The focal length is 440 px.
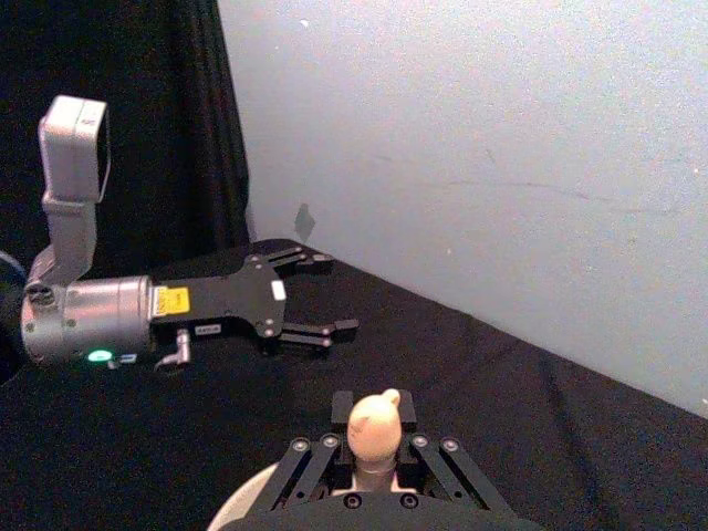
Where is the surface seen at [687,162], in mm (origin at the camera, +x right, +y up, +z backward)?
(270, 83, -347)

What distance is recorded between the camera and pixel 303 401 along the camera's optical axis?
1.391 feet

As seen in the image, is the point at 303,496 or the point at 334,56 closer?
the point at 303,496

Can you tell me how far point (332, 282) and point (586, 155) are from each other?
1.274 ft

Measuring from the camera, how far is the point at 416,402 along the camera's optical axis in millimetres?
415

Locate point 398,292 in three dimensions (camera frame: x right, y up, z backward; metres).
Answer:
(0.069, -0.039, -0.631)

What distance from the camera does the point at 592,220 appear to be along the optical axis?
0.415 m

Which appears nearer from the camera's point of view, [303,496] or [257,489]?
[303,496]

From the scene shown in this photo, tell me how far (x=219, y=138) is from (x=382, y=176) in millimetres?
432

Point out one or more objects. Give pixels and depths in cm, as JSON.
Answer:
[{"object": "knob", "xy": [374, 426], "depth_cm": 12.8}]

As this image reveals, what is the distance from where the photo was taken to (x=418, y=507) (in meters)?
0.094

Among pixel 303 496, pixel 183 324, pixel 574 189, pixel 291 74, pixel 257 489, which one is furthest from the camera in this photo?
pixel 291 74

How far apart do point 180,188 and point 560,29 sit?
0.766 metres

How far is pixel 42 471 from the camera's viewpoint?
0.351 m

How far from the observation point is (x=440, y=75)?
1.645 ft

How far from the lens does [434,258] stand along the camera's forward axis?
589 millimetres

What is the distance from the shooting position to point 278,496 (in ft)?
0.364

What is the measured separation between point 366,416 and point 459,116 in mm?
444
